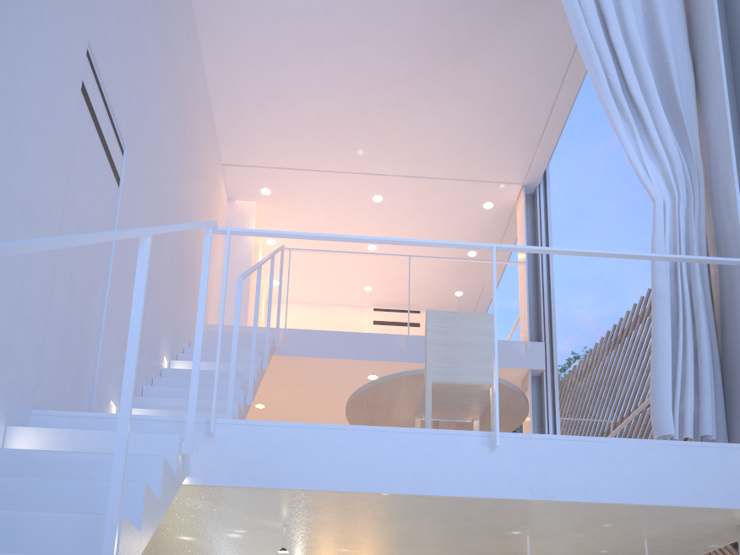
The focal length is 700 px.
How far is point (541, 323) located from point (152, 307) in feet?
7.18

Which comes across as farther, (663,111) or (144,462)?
(663,111)

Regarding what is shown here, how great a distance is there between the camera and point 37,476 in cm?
129

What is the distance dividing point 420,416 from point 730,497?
2.78 ft

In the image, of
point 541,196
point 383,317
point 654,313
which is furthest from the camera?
point 383,317

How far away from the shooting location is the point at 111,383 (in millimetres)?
2178

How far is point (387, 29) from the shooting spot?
12.3ft

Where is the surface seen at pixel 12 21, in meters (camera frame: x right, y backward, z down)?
(-0.74, -1.71, -0.49)

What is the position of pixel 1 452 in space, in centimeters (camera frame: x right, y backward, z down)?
(-71, -131, 32)

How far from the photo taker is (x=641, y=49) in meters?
2.46

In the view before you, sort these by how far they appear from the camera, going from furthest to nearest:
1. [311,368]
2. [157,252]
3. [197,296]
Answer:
[311,368] > [197,296] > [157,252]

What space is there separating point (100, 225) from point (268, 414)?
242cm

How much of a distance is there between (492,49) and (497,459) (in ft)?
8.64

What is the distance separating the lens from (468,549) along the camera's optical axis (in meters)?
1.98

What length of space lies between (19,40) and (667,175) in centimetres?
168

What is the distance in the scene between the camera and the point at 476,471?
1.58m

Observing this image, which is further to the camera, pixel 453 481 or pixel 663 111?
pixel 663 111

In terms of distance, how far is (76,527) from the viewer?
1.02m

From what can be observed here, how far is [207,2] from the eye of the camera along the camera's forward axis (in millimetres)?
3675

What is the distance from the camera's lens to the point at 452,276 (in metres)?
5.26

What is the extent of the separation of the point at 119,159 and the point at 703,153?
1759 millimetres

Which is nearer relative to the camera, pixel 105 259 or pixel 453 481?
pixel 453 481

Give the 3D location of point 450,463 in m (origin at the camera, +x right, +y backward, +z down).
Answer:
(0.19, -1.59, 0.41)
